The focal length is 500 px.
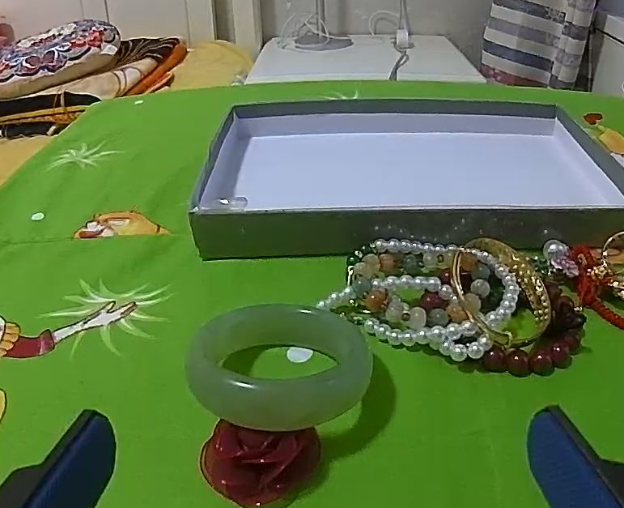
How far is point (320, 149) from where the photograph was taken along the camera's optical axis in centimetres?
39.8

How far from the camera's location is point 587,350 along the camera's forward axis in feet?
0.738

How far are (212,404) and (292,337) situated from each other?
0.065 m

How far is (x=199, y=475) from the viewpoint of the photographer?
18.7cm

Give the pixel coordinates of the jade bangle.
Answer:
[280,361]

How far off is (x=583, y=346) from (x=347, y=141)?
0.833 feet

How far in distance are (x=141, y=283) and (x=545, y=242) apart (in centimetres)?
24.3

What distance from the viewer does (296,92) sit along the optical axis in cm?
51.6

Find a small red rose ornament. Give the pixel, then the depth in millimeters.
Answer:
(261, 461), 172 millimeters

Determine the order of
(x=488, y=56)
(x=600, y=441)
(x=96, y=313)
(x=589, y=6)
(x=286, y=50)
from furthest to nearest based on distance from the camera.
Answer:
(x=286, y=50), (x=488, y=56), (x=589, y=6), (x=96, y=313), (x=600, y=441)

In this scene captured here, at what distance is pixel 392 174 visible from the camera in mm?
363

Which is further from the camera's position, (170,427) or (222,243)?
(222,243)

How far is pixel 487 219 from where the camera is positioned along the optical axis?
0.892 ft

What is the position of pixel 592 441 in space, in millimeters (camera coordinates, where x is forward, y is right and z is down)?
(184, 123, 81)

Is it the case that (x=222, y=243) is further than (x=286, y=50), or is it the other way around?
(x=286, y=50)

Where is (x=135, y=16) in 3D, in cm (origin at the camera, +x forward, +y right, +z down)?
(127.3, -51.3, -69.2)

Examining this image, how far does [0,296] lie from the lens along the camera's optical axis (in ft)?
0.909

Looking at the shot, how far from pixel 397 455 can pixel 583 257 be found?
0.526ft

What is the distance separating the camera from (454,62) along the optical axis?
43.40 inches
